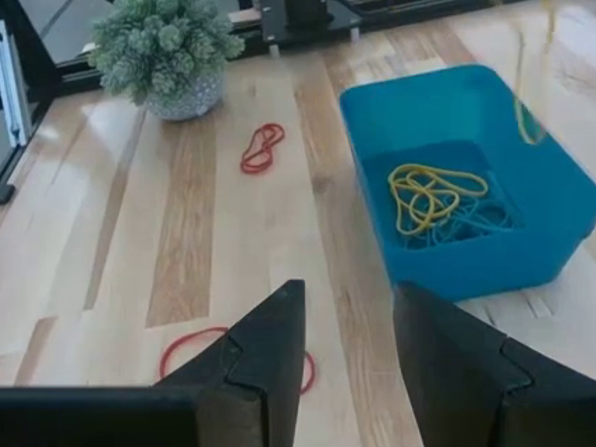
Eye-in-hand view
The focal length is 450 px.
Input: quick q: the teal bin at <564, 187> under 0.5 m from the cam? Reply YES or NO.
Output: YES
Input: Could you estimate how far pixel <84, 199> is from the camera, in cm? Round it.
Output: 44 cm
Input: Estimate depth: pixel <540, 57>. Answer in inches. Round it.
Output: 19 in
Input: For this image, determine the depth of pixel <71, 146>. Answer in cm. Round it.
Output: 52 cm
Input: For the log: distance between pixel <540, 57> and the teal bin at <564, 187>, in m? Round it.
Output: 0.28 m
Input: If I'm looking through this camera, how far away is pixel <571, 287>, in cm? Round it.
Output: 28 cm
